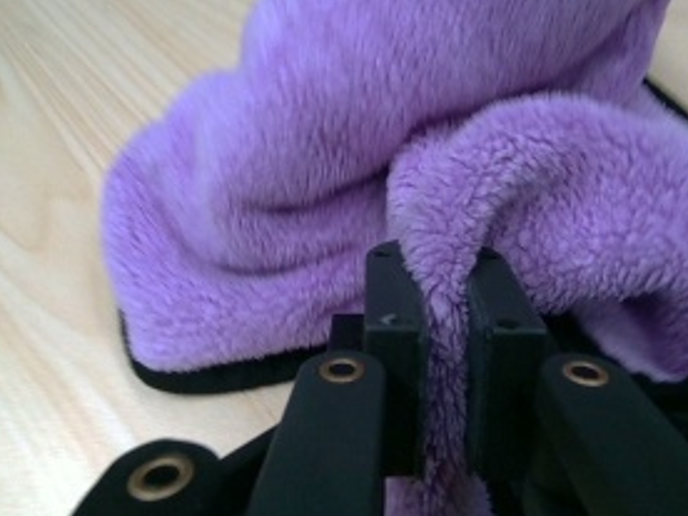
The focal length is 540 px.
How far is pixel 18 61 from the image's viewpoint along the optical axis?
0.800ft

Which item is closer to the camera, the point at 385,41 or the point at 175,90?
the point at 385,41

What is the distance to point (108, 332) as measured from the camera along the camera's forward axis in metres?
0.160

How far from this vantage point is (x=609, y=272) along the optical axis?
89 mm

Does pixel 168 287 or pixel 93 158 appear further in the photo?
pixel 93 158

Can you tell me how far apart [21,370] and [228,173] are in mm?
99

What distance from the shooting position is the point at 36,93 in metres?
0.229

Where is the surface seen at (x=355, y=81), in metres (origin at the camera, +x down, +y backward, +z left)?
(-0.031, -0.093, -0.002)

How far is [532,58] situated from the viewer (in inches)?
3.71

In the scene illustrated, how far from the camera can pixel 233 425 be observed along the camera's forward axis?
137 mm

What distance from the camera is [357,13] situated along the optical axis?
0.301ft

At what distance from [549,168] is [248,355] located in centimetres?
7.6

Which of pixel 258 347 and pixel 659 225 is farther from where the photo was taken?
pixel 258 347

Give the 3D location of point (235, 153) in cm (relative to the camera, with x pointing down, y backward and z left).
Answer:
(-1.9, -10.0, 2.0)

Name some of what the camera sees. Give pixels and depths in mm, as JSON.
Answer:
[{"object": "purple cloth", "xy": [410, 155], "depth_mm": 101}]

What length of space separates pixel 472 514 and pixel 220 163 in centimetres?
7.4

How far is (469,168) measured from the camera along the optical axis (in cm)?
9.2
